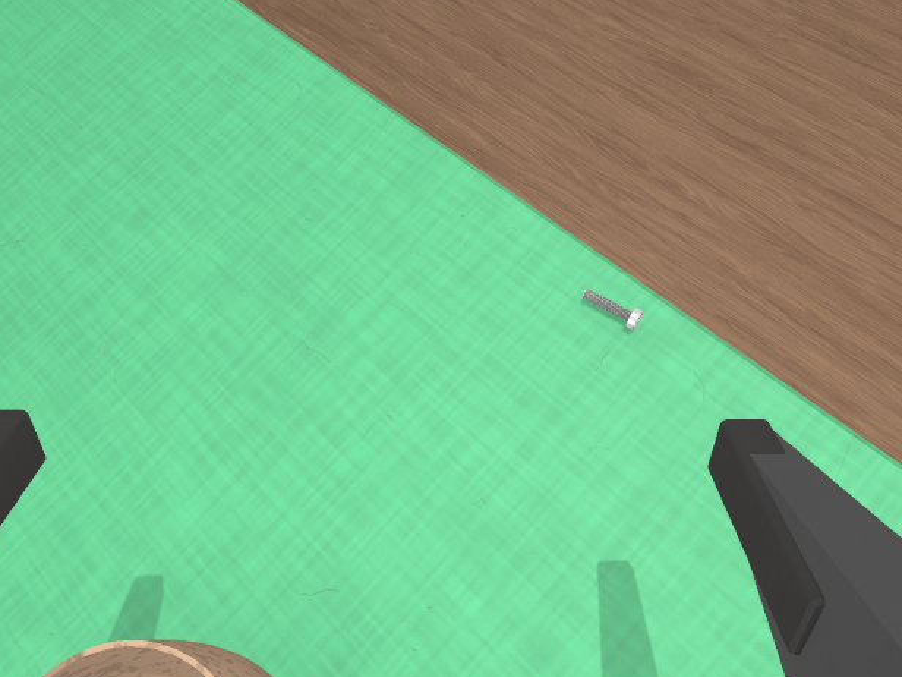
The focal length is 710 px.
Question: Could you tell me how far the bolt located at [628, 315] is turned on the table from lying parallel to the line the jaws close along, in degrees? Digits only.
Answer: 34

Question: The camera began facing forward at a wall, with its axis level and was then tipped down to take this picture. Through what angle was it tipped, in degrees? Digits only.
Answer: 67

